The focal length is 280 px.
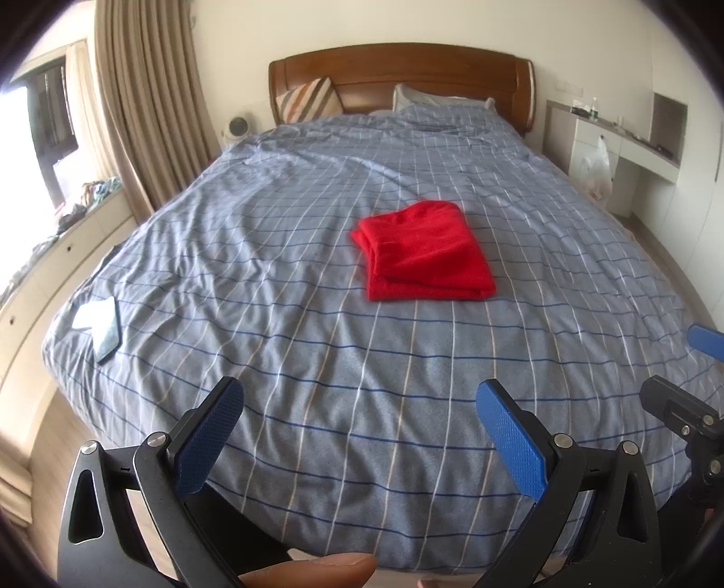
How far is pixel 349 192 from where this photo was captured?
655 mm

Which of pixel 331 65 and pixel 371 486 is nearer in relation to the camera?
pixel 371 486

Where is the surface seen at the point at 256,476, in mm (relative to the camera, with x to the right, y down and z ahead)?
(-105, 184, 233)

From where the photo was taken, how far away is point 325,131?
1.156 metres

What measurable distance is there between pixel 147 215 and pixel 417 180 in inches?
69.39

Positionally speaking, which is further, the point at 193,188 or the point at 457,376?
the point at 193,188

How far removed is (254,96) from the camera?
1.612 m

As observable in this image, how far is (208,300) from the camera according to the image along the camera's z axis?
0.406 metres

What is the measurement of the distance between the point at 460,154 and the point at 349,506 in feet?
3.535

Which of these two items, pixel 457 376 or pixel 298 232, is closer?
pixel 457 376

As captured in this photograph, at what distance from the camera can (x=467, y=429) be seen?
24.0 cm

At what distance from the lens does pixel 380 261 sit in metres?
0.371

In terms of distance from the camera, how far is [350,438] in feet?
0.828

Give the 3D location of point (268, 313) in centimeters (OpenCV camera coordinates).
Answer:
(-12.4, 1.8, 37.3)

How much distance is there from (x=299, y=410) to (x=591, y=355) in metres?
0.374

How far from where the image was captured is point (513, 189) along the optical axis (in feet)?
2.061

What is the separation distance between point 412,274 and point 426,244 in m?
0.067
